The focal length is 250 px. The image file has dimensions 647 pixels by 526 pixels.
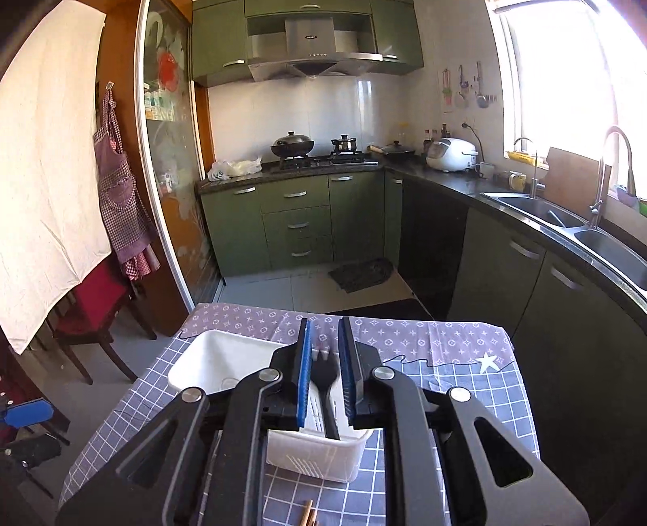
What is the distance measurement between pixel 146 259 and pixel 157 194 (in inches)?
14.48

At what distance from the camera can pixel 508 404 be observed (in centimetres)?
22.1

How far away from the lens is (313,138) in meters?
1.91

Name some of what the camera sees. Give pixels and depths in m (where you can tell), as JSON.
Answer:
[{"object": "holder", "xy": [210, 360], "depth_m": 0.181}, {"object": "black plastic fork", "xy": [324, 374]}]

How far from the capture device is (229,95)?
1.62 m

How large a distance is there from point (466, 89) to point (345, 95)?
103.7cm

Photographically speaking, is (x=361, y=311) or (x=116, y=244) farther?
(x=361, y=311)

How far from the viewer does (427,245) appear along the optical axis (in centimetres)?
123.9

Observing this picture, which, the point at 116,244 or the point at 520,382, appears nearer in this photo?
the point at 520,382

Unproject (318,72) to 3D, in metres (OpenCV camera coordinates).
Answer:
(-0.026, -1.476, 1.466)

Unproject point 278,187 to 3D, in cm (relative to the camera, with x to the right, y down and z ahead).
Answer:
(-28.3, -52.1, 157.1)

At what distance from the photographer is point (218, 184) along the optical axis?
1.52 meters

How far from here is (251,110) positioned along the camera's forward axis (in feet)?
5.63

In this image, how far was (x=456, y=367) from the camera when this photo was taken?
11.74 inches

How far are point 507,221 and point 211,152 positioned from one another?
2077 mm

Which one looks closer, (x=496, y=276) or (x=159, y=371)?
(x=159, y=371)

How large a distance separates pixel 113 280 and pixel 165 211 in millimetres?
509

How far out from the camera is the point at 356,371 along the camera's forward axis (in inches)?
3.11
